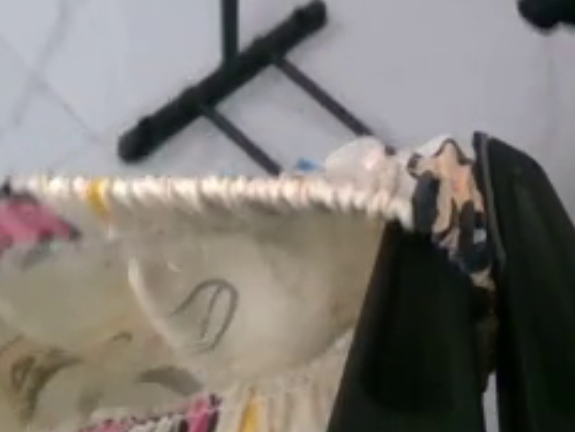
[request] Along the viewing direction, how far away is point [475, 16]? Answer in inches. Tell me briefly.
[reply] The estimated depth of point [475, 16] from the camera is 51.8 in.
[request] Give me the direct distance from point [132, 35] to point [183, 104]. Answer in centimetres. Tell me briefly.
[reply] Measured in 3D, the distance from point [132, 35] to point [183, 104] is 17.3 cm.
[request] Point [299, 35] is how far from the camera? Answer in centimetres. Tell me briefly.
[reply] The estimated depth of point [299, 35] from the camera is 125.3 cm.
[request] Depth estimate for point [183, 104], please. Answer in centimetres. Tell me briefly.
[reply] From the viewpoint of this photo, point [183, 104] is 116.6 cm away.
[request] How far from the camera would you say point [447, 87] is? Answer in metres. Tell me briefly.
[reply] The depth of point [447, 87] is 1.248 m.
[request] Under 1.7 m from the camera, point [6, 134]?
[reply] yes
